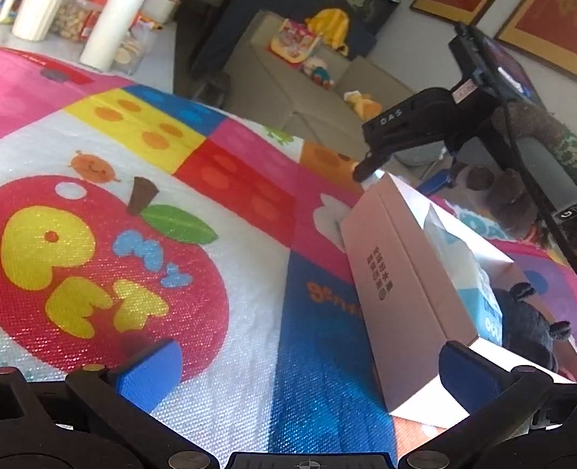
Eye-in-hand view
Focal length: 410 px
Is the surface at (x=473, y=421) less than 6 in away from where the picture was taken? (Y/N)
Y
From the camera, how far is the surface at (x=11, y=252)? A rough figure will do.
approximately 6 in
In terms of distance from the camera, does the surface at (x=20, y=173) exceed the surface at (x=497, y=260)? (Y/N)
N
The surface at (x=352, y=399) and the surface at (x=250, y=17): which one is nearer to the camera?
the surface at (x=352, y=399)
